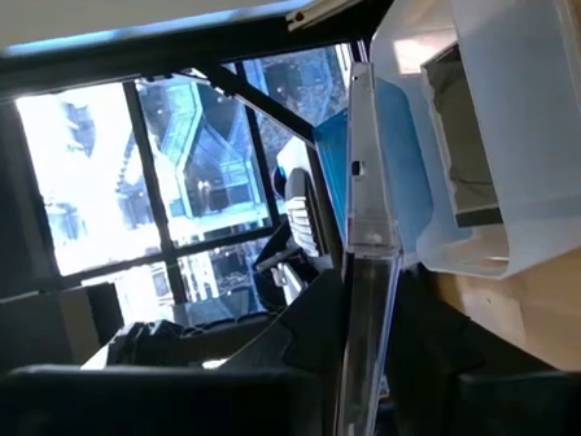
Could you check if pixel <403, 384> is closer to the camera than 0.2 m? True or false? true
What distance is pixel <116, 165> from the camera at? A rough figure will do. 3.2 m
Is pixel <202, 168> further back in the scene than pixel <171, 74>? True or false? true
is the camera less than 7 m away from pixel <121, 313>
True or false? true
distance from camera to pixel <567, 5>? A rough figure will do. 0.2 m
